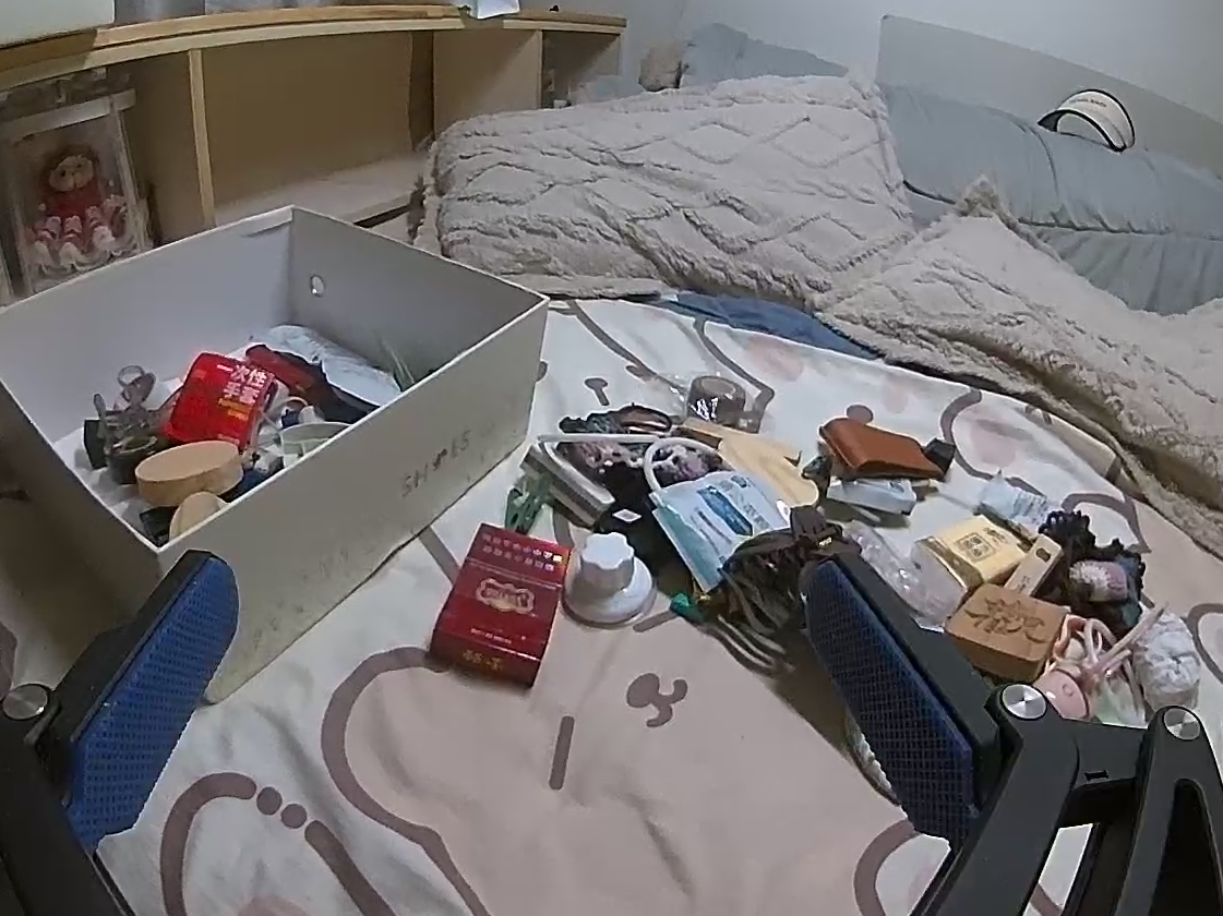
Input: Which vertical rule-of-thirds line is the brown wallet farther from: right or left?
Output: left
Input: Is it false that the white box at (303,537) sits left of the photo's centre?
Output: no
